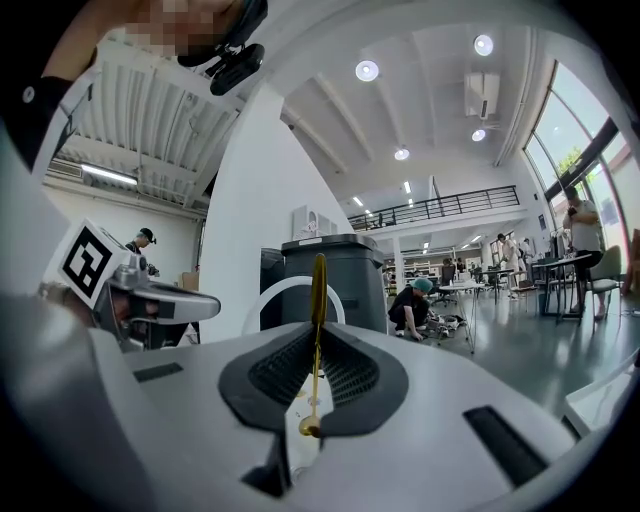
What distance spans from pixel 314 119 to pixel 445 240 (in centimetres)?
614.7

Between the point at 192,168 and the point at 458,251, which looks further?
the point at 458,251

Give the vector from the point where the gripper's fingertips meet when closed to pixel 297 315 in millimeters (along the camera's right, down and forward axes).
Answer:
(-112, 288, 656)

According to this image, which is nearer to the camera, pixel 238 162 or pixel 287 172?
pixel 238 162

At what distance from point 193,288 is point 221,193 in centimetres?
121.0

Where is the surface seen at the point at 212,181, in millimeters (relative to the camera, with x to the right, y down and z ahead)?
(-1897, -1238, 2202)

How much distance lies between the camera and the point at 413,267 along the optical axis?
530.5 centimetres

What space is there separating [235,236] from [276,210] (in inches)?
51.78

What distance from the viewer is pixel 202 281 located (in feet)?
1.945

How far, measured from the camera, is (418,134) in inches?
148.55

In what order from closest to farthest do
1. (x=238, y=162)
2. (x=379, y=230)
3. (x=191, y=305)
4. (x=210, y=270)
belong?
(x=191, y=305) → (x=210, y=270) → (x=238, y=162) → (x=379, y=230)

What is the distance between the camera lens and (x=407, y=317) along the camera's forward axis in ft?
5.496

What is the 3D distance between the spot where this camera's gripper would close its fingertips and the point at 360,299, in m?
0.598

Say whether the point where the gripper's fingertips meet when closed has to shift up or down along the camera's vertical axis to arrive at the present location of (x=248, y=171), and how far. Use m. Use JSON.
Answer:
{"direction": "up", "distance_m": 0.470}

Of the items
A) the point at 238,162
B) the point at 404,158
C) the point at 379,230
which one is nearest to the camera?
the point at 238,162

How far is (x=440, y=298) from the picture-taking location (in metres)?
3.088

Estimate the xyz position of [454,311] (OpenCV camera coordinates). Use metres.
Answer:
(2.731, 1.221, 2.342)

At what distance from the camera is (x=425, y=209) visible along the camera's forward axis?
4.645 meters

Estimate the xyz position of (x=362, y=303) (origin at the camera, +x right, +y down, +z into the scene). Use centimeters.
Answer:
(19.2, 23.4, 64.5)

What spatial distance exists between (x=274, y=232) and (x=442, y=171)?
5.942 metres

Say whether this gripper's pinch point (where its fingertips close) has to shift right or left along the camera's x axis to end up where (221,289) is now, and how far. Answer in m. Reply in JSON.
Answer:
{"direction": "left", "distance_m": 0.396}

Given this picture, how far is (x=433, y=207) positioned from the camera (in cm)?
444.4

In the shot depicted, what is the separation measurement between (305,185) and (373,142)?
4.130 metres

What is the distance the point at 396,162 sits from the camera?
4867 mm

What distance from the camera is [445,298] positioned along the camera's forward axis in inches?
118.27

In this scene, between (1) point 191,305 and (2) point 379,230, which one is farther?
(2) point 379,230

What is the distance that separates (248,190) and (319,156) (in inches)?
227.93
